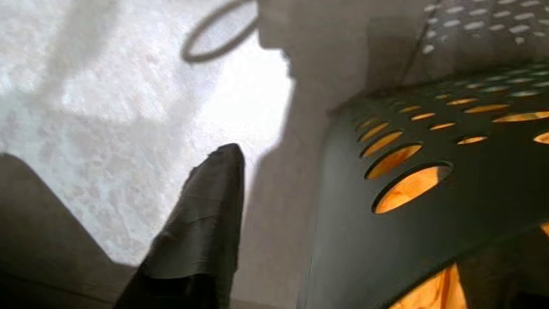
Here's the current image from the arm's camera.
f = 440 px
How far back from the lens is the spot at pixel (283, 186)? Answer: about 41.6 cm
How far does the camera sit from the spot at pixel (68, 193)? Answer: about 42.7 cm
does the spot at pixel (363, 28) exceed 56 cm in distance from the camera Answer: no
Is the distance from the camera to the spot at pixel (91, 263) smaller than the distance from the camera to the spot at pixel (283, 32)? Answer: no
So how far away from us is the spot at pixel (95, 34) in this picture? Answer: about 38.4 cm
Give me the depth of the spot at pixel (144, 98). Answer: about 39.7 cm
